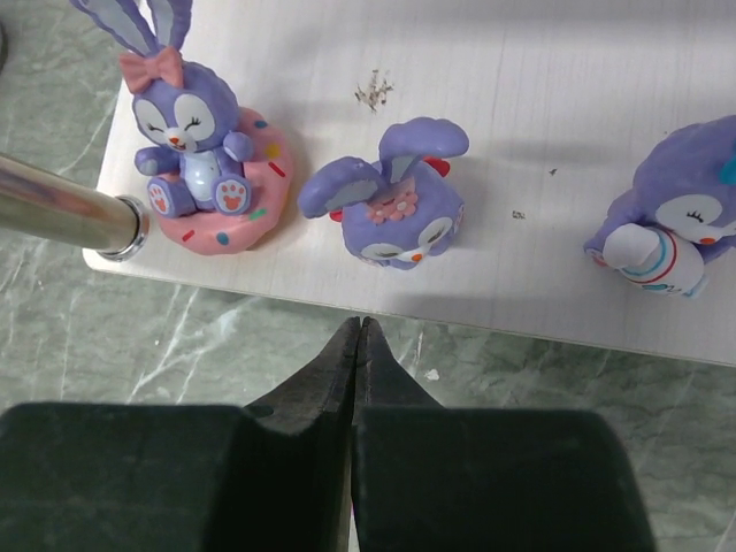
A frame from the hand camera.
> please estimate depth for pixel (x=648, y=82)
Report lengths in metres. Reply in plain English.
Along the camera's viewing axis, pixel (x=648, y=82) is 0.163 m out.
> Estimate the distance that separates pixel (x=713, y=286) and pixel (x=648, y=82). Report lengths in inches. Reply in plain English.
Between pixel (x=713, y=286) and pixel (x=648, y=82), the distance is 3.0 in.
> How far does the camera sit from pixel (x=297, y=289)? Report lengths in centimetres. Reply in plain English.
Pixel (x=297, y=289) has a depth from the camera of 18.3 cm.
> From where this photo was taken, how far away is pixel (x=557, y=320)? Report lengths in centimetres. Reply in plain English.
Relative to the camera, pixel (x=557, y=320) sits at a depth of 15.9 cm.
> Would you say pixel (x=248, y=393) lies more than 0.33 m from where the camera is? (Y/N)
N.
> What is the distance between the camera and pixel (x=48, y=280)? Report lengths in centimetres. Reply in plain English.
Pixel (x=48, y=280) has a depth from the camera of 29.5 cm.
